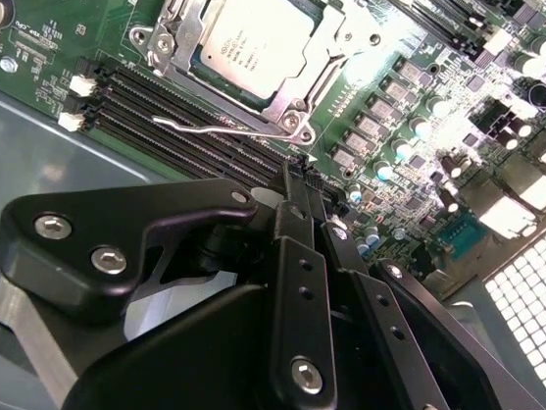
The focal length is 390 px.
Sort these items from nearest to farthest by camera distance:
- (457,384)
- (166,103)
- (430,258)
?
(457,384)
(166,103)
(430,258)

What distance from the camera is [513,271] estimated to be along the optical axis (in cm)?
19.4

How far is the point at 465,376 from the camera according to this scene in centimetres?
9.0

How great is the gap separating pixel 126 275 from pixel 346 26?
15.0 cm

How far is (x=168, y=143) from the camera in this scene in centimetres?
20.7

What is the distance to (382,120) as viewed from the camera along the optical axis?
0.197 meters

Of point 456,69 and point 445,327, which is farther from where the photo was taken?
point 456,69

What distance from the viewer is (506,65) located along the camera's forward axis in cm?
18.3

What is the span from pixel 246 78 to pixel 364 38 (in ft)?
0.186

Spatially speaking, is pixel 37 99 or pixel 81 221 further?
pixel 37 99

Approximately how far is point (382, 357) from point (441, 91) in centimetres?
15.5

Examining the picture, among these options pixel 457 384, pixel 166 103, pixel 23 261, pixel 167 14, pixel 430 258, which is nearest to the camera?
pixel 23 261

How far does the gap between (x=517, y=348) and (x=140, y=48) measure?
0.727ft

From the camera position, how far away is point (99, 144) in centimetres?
20.9

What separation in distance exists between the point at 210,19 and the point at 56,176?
0.360ft

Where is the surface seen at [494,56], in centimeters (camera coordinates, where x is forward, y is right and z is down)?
(16.5, 9.4, -6.3)

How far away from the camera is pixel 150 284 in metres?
0.094

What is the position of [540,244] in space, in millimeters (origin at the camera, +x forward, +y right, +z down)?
(187, 129, 19)

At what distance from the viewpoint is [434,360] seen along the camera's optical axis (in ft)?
0.317

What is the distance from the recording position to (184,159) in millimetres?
214

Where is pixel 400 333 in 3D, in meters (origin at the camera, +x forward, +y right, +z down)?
(0.086, 0.028, 0.028)

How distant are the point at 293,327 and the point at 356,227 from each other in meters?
0.168
